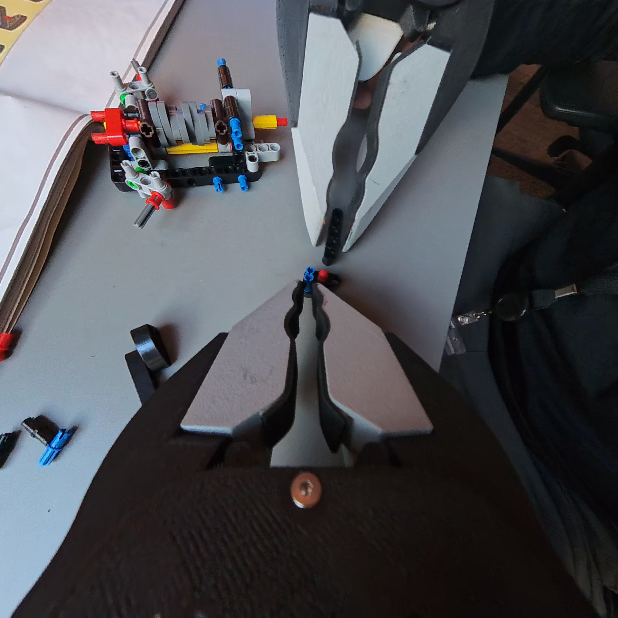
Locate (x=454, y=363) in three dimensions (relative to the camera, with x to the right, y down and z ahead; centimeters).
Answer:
(16.9, 6.3, 30.1)

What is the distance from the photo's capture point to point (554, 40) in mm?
221

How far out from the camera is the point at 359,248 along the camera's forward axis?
17.6 cm

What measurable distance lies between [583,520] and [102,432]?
392 millimetres

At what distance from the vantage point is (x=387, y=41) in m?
0.13

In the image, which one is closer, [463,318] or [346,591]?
[346,591]

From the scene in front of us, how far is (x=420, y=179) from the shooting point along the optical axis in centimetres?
19.9

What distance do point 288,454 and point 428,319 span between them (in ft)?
0.39

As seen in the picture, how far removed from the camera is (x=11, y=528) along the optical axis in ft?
0.37

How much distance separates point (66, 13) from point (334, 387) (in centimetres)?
32.6

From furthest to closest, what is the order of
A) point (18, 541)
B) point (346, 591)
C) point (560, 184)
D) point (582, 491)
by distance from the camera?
point (560, 184), point (582, 491), point (18, 541), point (346, 591)

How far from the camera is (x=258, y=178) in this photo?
0.585ft

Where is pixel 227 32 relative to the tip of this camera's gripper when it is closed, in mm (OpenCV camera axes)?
(-67, -215, 63)

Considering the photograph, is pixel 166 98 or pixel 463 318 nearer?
pixel 166 98

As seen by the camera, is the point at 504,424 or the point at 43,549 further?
the point at 504,424

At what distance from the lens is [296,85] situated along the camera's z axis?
120mm

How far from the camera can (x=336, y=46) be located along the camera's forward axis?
0.12 metres

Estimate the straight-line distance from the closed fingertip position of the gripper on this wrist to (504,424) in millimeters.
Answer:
265

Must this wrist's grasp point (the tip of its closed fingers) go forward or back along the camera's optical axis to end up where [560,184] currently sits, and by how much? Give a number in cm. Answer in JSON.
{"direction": "forward", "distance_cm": 81.3}

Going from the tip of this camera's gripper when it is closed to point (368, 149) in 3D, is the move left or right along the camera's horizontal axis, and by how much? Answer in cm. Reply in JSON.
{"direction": "right", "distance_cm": 3.4}

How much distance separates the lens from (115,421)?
0.13 meters

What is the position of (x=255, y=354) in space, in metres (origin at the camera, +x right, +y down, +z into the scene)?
(-0.018, 0.015, 0.086)

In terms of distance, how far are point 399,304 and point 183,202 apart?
15.6 centimetres

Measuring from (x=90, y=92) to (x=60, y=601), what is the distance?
0.851 feet

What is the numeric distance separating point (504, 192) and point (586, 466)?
0.32m

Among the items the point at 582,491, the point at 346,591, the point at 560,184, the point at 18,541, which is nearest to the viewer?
the point at 346,591

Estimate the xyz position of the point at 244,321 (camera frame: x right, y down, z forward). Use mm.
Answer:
(-25, 5, 101)
